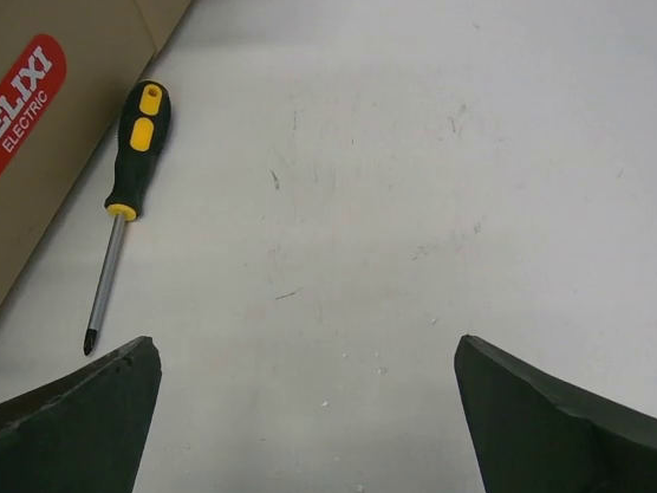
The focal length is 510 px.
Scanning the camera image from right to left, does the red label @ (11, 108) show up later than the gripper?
yes
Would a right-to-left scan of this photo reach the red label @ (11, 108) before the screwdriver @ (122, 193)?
no
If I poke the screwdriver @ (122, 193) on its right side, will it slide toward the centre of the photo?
no
